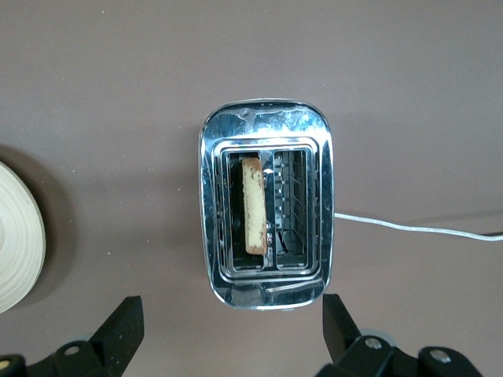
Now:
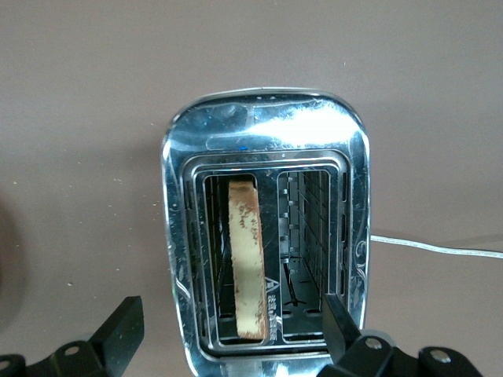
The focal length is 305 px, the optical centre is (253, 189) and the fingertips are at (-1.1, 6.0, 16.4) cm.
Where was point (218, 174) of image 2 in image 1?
[236, 152]
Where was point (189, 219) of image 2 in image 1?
[216, 182]
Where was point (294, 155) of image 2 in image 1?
[284, 140]
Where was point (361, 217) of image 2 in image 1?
[327, 180]
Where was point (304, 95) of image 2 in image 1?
[290, 103]
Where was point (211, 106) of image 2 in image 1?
[232, 109]
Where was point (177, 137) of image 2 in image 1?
[210, 127]
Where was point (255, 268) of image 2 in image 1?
[260, 203]
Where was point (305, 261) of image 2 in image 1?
[294, 231]
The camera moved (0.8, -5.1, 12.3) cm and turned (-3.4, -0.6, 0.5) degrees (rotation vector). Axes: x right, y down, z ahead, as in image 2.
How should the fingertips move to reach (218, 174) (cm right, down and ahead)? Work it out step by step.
In image 1: (236, 152)
Lens distortion: small
Corrected for the turn = (236, 152) rotated by (3.4, 0.6, -0.5) degrees = (239, 134)
Shift in y = 134 - 174 = -40 px
Pixels from centre = 134 - 189 = -55 px
Depth = (focal length * move down - pixels from centre * move ahead) / shift = (305 * (-5.1) - (-55) * 12.3) / (-40) = (-1555.5 - (-676.5)) / (-40) = -879 / (-40) = 22.0 cm
Right of the camera = (x - centre x) * depth / focal length = (218 - 253) * 22.0 / 305 = -2.5 cm
Down from the camera = (y - centre y) * depth / focal length = (174 - 189) * 22.0 / 305 = -1.1 cm
From the fingertips = (right, down, depth) - fingertips = (-2.5, -1.1, 22.0) - (-1.1, 6.0, 16.4) = (-1.4, -7.1, 5.6) cm
Between the fingers? no
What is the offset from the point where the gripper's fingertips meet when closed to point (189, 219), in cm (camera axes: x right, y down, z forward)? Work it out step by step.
In image 1: (216, 182)
Lens distortion: small
Corrected for the turn = (216, 182) rotated by (3.4, 0.6, -0.5) degrees = (219, 164)
Shift in y = 164 - 219 = -55 px
Pixels from centre = 164 - 189 = -25 px
Depth = (focal length * move down - pixels from centre * move ahead) / shift = (305 * (-5.1) - (-25) * 12.3) / (-55) = (-1555.5 - (-307.5)) / (-55) = -1248 / (-55) = 22.7 cm
Right of the camera = (x - centre x) * depth / focal length = (189 - 253) * 22.7 / 305 = -4.8 cm
Down from the camera = (y - centre y) * depth / focal length = (219 - 189) * 22.7 / 305 = 2.2 cm
From the fingertips = (right, down, depth) - fingertips = (-4.8, 2.2, 22.7) - (-1.1, 6.0, 16.4) = (-3.7, -3.8, 6.3) cm
Between the fingers? no
